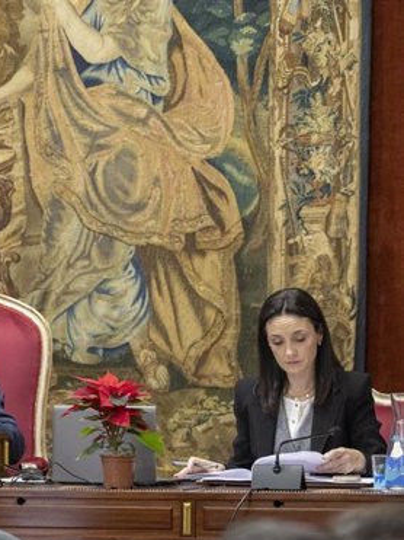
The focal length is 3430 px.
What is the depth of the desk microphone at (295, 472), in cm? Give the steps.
Edge pixels: (251, 487), (339, 430)
True size parallel to the image plane ≈ 31.7 cm
Size in pixels = √((339 − 251)² + (487 − 430)²) = 105 px
Depth = focal length × true size / size in pixels = 3430 × 31.7 / 105 = 1035.5 cm
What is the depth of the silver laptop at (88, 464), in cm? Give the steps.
Edge pixels: (50, 458), (156, 458)
True size parallel to the image plane ≈ 34.2 cm
Size in pixels = 156 − 50 = 106 px
Depth = focal length × true size / size in pixels = 3430 × 34.2 / 106 = 1106.7 cm
